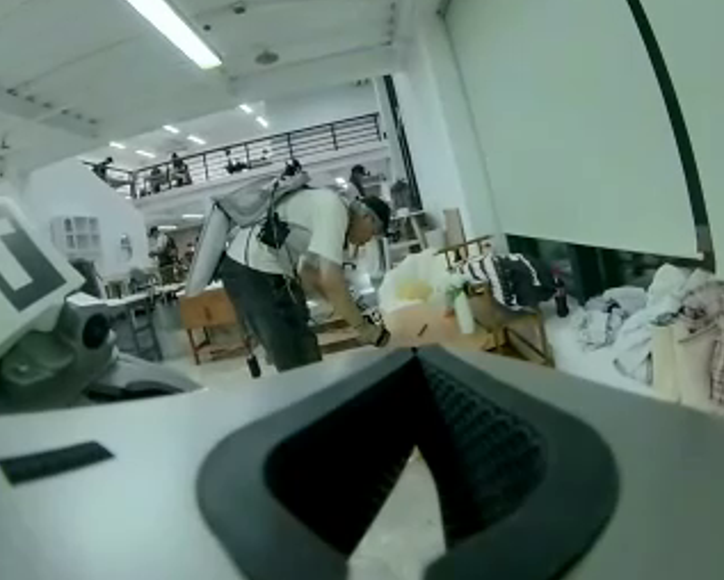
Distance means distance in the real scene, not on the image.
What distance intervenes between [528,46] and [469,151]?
1.152m

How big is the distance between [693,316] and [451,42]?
8.169 feet

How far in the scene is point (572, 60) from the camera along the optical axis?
3.105 ft

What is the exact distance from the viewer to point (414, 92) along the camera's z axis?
2.986 meters

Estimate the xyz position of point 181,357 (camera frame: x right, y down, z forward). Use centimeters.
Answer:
(-206.5, 84.7, 399.0)

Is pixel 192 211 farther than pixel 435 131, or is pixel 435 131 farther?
pixel 192 211

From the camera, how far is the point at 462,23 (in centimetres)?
180.8

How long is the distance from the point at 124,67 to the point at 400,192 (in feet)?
10.856

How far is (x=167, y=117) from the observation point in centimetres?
333.1

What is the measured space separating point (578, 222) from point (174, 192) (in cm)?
489.1

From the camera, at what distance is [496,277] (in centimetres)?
153.3

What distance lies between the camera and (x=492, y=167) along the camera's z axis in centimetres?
219.6

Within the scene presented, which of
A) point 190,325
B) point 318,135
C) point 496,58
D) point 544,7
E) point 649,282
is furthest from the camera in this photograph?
point 318,135

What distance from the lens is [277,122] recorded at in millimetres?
4129

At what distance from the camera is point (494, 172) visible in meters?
2.195

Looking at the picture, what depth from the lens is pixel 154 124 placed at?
3362mm

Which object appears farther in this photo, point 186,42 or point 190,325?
point 190,325

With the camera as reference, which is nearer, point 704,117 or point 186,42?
point 704,117

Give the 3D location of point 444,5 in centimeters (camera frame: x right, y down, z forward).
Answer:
(57.8, -211.6, 194.6)

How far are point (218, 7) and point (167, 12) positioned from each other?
0.647 meters

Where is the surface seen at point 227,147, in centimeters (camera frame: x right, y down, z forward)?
(-187.0, -180.6, 426.9)

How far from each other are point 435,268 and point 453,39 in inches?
76.72

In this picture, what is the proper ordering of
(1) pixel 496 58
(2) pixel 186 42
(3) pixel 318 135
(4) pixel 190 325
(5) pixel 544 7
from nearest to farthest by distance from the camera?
(5) pixel 544 7
(1) pixel 496 58
(2) pixel 186 42
(4) pixel 190 325
(3) pixel 318 135
